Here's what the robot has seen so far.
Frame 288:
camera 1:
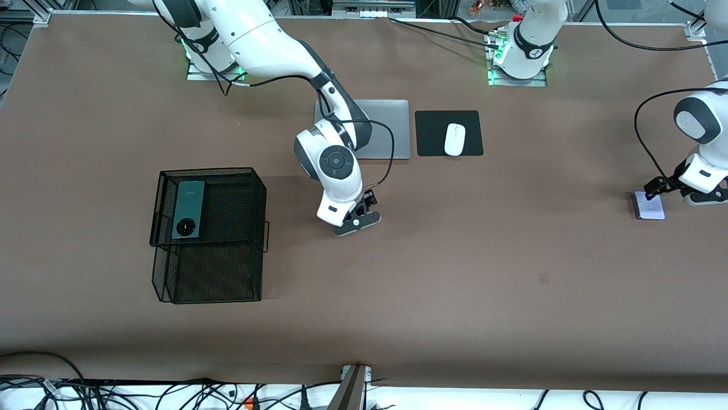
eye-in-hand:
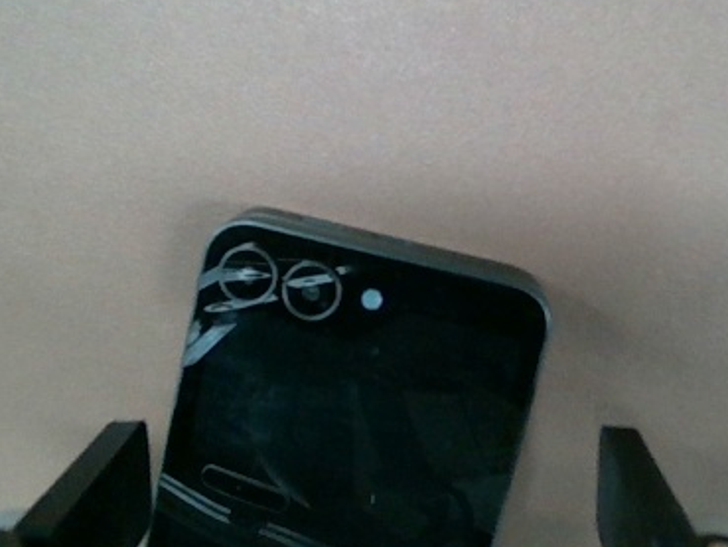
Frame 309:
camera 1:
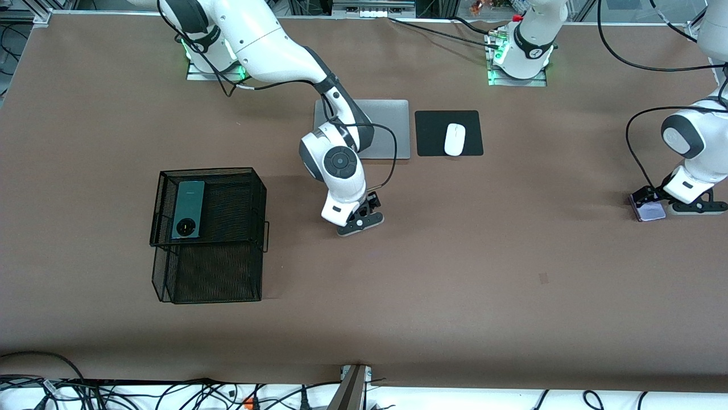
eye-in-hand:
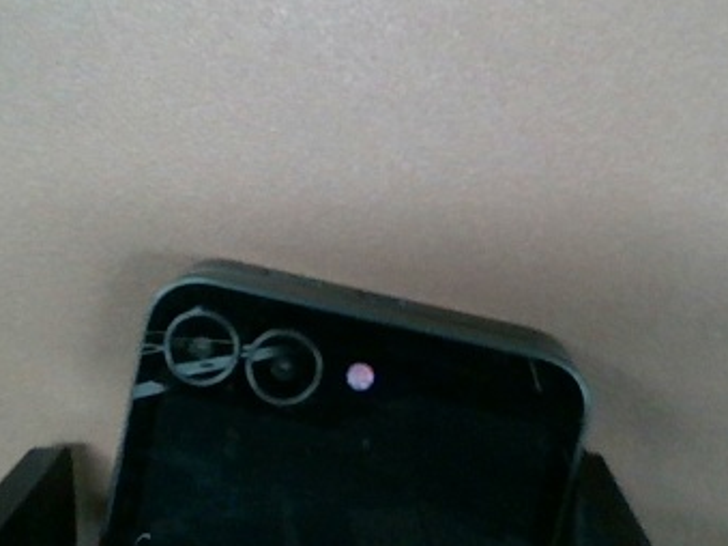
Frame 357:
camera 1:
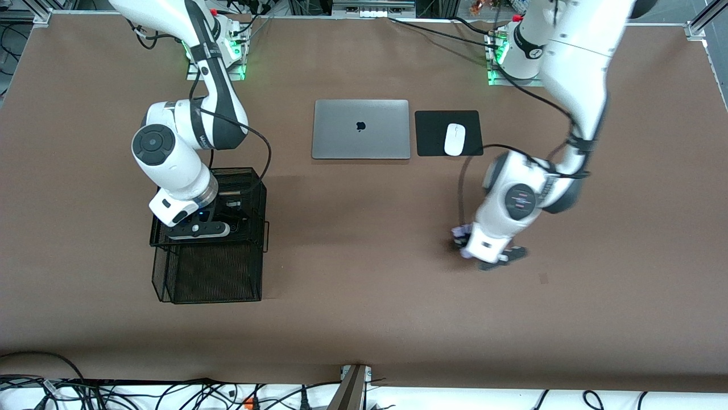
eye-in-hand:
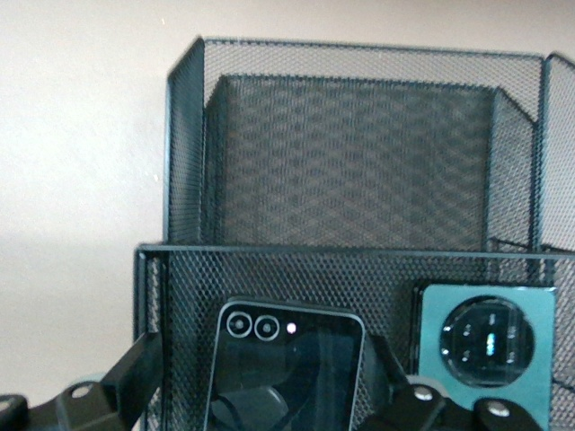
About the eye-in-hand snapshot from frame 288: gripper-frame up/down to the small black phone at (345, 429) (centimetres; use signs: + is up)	+0.7
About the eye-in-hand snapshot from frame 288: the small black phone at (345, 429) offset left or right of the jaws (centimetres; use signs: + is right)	-0.7
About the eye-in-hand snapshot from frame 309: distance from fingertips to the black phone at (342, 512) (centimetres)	3.1
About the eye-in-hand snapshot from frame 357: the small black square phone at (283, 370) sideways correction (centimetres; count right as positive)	+0.8
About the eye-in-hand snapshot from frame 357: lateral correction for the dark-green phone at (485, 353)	right
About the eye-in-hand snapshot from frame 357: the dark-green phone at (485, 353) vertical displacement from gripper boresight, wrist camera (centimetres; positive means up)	-0.9
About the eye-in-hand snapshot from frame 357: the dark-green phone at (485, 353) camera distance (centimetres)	17.1
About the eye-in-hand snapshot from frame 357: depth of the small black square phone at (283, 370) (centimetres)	16.9
